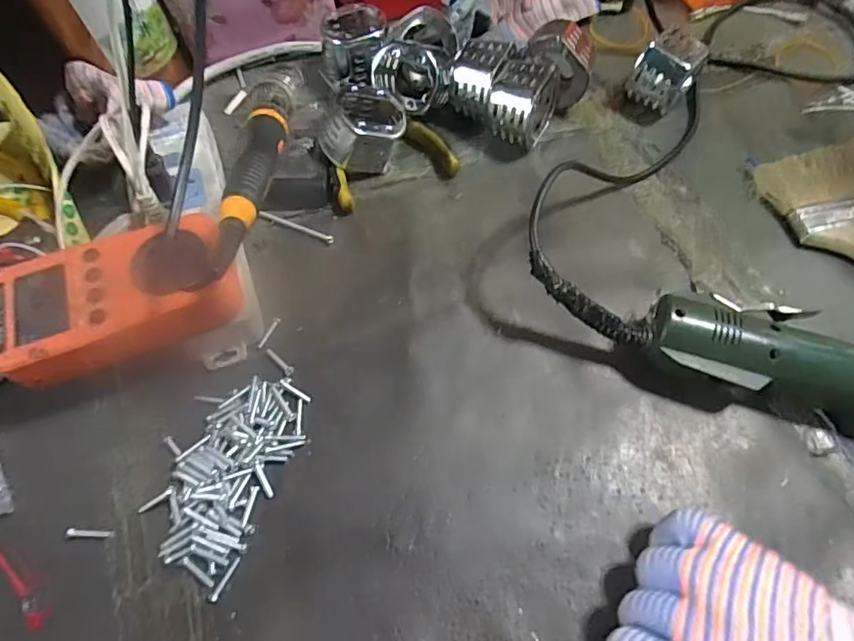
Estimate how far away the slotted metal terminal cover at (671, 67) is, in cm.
40.8
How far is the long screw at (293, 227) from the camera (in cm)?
37.8
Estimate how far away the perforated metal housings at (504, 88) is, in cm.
40.3
